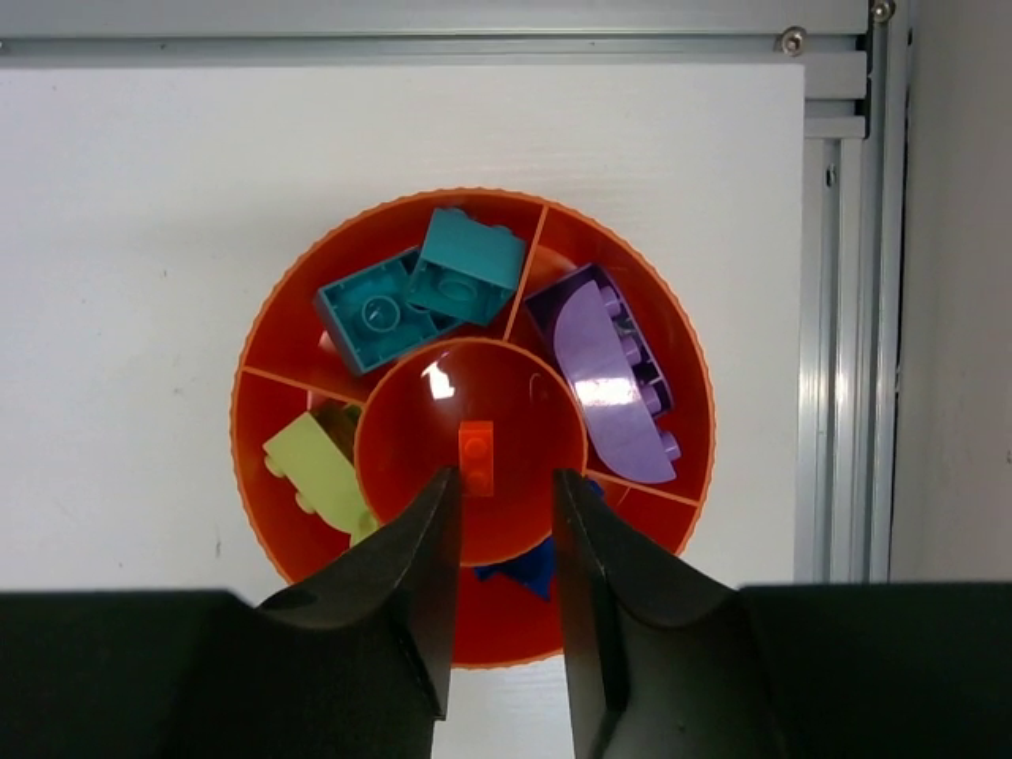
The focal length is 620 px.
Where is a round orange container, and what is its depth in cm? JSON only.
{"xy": [494, 375], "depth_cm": 18.2}
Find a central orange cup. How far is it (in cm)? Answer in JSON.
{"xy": [459, 380], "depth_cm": 18.2}
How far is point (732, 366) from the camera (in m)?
0.285
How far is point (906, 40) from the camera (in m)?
0.293
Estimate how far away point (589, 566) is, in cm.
8.4
